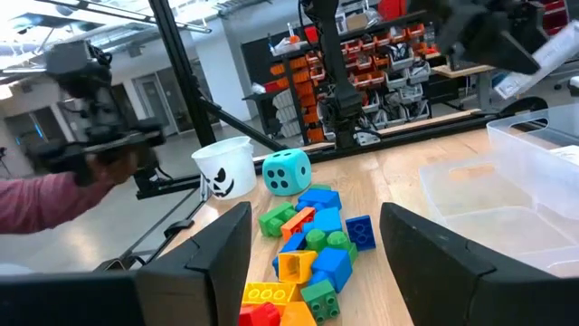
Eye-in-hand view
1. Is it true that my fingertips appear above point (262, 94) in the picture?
No.
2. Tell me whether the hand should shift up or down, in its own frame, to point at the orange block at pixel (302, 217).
You'd move down.
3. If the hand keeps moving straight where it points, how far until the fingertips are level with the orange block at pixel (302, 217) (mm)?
298 mm in the pointing direction.
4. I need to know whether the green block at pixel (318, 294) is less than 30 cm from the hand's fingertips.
Yes
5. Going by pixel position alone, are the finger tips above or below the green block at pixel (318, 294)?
In the photo, the finger tips are above the green block at pixel (318, 294).
